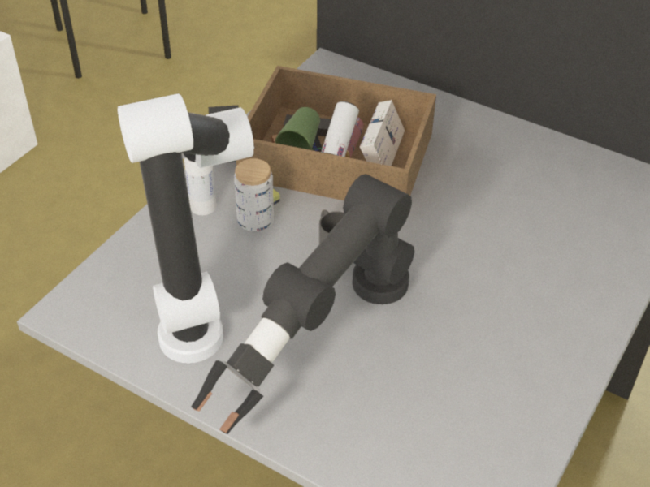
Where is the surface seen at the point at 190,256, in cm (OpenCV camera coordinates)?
(-24.4, 2.3, 175.6)

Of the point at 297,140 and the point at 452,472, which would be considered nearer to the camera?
the point at 452,472

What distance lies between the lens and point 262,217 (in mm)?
2110

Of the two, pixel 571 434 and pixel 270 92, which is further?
pixel 270 92

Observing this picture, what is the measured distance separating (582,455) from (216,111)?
141.3cm

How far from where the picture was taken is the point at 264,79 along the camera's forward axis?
3.990 m

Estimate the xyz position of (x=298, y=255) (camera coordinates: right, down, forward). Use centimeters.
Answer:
(-5.7, 2.5, 209.1)

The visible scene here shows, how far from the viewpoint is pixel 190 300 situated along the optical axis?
179.9 cm

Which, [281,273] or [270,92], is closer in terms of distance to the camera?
[281,273]

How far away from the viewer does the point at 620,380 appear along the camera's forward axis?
2827 mm

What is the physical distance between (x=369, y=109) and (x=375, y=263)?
586mm

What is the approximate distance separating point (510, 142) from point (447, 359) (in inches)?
27.96

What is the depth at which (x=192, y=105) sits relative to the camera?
3.855 m

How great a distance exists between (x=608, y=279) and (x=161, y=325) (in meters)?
0.938

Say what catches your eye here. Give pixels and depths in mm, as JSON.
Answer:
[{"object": "can", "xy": [340, 129], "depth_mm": 2172}, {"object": "cup", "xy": [301, 125], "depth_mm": 2223}]

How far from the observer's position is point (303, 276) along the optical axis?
172.0 cm

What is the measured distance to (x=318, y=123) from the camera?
228.2cm

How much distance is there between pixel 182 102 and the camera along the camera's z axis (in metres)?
1.612
